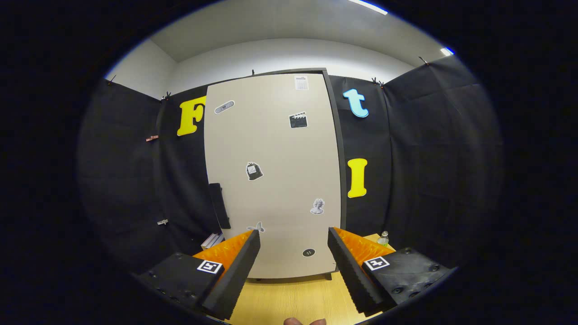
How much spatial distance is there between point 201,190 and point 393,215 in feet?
4.813

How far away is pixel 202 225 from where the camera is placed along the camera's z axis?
0.847m

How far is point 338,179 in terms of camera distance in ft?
1.229

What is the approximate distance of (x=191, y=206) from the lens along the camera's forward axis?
82.3cm

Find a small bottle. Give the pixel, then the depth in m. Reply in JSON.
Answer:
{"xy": [383, 238], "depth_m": 0.525}

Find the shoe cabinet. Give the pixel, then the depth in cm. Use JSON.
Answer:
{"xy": [273, 176], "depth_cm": 37.8}

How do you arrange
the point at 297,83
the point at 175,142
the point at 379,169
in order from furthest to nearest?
the point at 379,169 > the point at 175,142 > the point at 297,83

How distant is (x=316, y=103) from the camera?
36.4 cm

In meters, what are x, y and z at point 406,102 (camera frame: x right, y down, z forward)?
(0.841, -0.559, 0.735)

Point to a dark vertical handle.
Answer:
(220, 205)

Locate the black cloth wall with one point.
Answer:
(429, 167)

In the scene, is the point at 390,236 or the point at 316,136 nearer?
the point at 316,136

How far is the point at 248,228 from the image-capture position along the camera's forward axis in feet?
1.252

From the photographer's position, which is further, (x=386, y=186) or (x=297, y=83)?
(x=386, y=186)

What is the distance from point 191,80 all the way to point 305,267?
1.598m

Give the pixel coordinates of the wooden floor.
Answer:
(298, 300)

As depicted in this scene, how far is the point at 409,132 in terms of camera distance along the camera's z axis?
785 millimetres

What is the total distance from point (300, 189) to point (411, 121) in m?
1.001

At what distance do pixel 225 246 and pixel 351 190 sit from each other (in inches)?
39.98

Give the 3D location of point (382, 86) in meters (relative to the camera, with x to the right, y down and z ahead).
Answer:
(0.809, -0.846, 0.948)

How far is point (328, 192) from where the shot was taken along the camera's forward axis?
37.9cm

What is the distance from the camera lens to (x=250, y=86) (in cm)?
35.7
